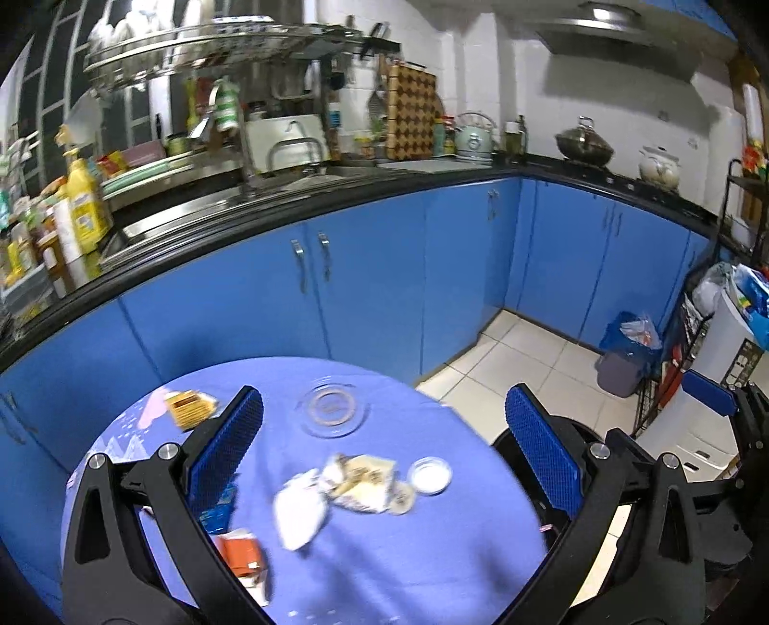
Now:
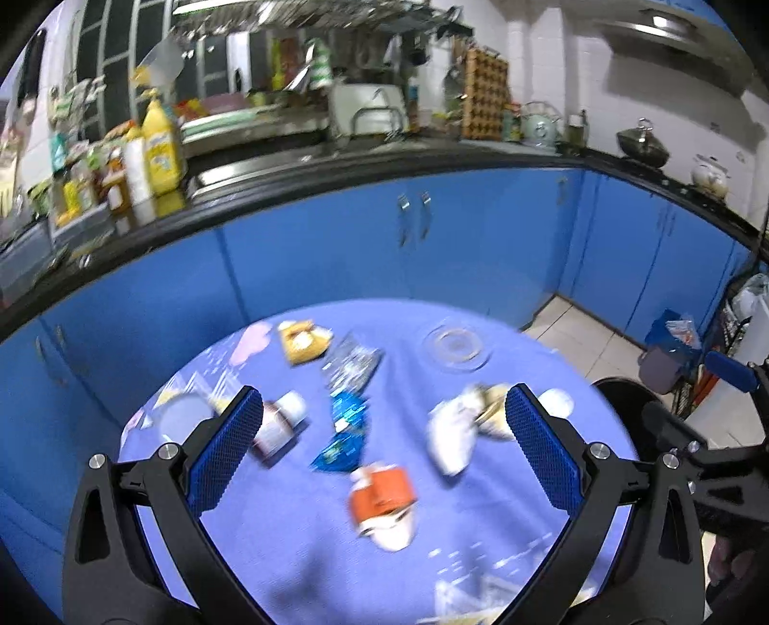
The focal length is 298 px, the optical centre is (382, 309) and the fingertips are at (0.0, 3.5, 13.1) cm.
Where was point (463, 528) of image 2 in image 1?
[319, 595]
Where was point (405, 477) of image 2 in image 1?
[258, 546]
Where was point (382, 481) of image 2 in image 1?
[234, 548]
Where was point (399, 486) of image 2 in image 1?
[250, 555]
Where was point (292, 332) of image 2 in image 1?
[177, 402]
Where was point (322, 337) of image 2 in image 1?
[206, 404]
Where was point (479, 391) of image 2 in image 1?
[340, 462]
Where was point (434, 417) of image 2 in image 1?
[284, 491]
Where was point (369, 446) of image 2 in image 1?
[237, 512]
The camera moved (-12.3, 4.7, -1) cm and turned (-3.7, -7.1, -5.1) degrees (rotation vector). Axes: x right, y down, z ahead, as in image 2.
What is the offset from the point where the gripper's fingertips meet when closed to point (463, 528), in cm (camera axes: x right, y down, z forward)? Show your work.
Same point in image 1: (319, 595)
Lens distortion: too large to triangulate
Depth: about 18.9 cm
Right of the camera: about 6.6 cm
Down from the camera: about 18.0 cm
Offset = (right, down, depth) - fingertips = (6.6, 18.0, 18.9) - (0.0, 3.5, 13.1) = (6.6, 14.5, 5.8) cm
Between the fingers? no
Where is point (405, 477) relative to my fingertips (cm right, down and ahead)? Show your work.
Same point in image 1: (258, 546)
Lens distortion: too large to triangulate
Depth: about 20.7 cm
Right of the camera: about 1.8 cm
Down from the camera: about 13.2 cm
Offset = (right, down, depth) - fingertips = (1.8, 13.2, 20.7) - (0.0, 3.5, 13.1) = (1.8, 9.7, 7.6) cm
Between the fingers? no
